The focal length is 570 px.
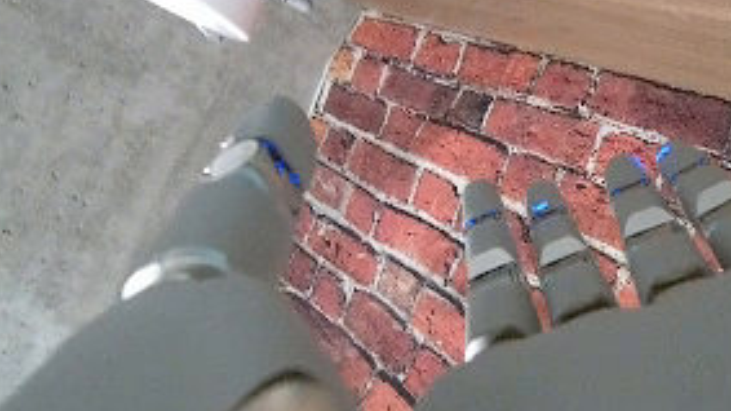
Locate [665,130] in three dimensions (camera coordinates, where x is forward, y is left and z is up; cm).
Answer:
(60.3, -34.7, 7.9)

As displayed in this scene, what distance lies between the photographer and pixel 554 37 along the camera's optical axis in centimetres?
68.4

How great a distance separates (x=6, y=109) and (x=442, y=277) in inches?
25.32

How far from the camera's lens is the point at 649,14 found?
48.2cm

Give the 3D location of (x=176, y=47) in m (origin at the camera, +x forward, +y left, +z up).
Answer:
(1.011, 0.286, 0.235)

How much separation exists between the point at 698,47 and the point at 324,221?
70.3 cm

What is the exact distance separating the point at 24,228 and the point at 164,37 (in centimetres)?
32.8

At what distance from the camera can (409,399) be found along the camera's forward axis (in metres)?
0.80

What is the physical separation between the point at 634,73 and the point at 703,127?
11.0 cm

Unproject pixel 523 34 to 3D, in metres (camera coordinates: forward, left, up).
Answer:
(0.745, -0.216, 0.214)

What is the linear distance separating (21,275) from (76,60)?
1.023 ft

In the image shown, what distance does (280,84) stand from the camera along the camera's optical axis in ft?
3.66

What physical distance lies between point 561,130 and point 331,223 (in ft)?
1.51

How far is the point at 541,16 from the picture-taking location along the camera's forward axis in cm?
64.4

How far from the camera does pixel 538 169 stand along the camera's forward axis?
73.3 centimetres

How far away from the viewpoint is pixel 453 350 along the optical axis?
0.76 meters

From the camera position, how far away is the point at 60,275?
1.05m

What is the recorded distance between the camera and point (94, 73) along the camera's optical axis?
0.97m
